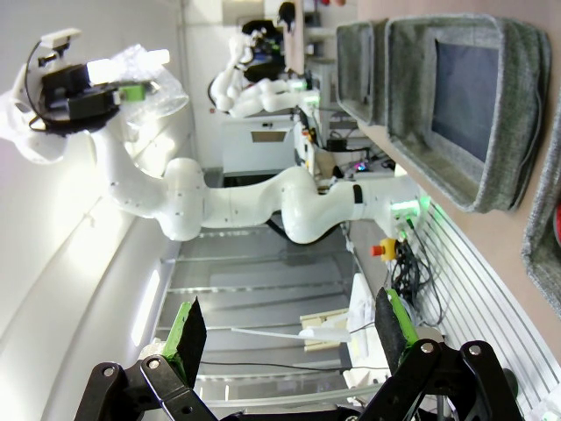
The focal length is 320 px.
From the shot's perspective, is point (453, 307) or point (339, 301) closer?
point (453, 307)

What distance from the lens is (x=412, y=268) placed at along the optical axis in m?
0.92

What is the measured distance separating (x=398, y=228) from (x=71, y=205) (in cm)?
199.7

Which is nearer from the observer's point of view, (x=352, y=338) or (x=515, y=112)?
(x=515, y=112)

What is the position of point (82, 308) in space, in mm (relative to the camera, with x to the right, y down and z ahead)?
(-1339, 616, 1873)

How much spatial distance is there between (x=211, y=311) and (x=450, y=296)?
320.6cm

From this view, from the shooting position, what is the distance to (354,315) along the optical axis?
3.871 ft

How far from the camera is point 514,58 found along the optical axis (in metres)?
0.22

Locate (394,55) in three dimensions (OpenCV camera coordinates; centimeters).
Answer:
(19.6, -27.2, 46.5)

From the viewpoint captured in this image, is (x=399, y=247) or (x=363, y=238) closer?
(x=399, y=247)

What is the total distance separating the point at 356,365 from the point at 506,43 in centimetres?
118.5

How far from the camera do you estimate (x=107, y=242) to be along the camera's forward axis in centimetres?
232.7

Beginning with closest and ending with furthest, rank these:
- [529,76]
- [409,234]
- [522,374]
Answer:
1. [529,76]
2. [522,374]
3. [409,234]

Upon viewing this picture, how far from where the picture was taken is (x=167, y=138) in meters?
4.16

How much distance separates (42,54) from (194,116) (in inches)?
225.82

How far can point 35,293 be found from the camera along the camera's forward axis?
142.2 centimetres

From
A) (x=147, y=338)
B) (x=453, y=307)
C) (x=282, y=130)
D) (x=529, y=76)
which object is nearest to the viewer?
(x=529, y=76)

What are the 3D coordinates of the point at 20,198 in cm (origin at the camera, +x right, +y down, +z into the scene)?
(-142.8, -11.1, 137.8)

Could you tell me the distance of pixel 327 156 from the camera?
8.467ft

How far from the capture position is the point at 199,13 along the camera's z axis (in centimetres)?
489.7

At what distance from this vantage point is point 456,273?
683 mm

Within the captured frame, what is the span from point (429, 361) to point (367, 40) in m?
0.83

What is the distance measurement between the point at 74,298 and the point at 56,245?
38.4 centimetres
